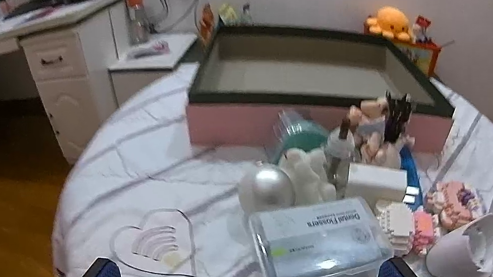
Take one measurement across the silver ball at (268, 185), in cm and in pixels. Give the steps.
Actual span: about 4.0 cm
Edges: (238, 191), (291, 182)
Span in the image = sqrt((291 - 238)^2 + (191 - 182)^2) = 54 px
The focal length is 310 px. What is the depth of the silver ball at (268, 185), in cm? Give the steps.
Depth = focal length * actual span / span in the image = 310 * 4.0 / 54 = 23.0 cm
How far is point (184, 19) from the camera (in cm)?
136.5
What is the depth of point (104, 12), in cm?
106.0
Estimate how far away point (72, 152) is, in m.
1.322
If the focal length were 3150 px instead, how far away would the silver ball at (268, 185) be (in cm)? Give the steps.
Depth = focal length * actual span / span in the image = 3150 * 4.0 / 54 = 233.3 cm
